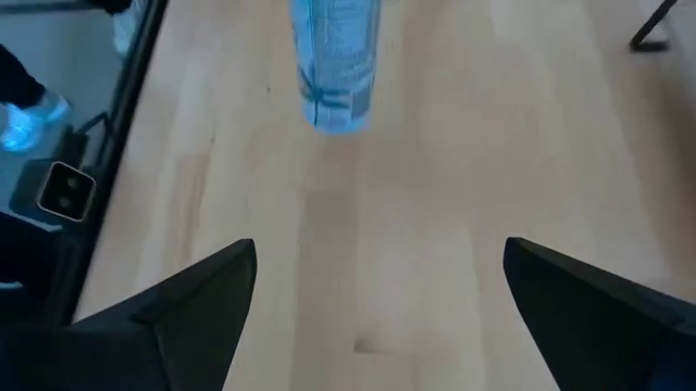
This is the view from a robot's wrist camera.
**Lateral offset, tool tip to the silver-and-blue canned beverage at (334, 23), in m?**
0.018 meters left, more or less.

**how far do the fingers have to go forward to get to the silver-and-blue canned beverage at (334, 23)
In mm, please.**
I'd say 138 millimeters.

